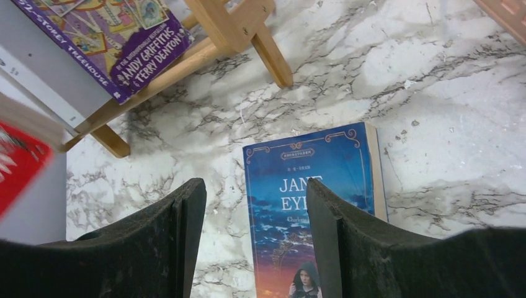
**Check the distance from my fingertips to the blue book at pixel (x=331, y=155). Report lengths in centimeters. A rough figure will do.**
13

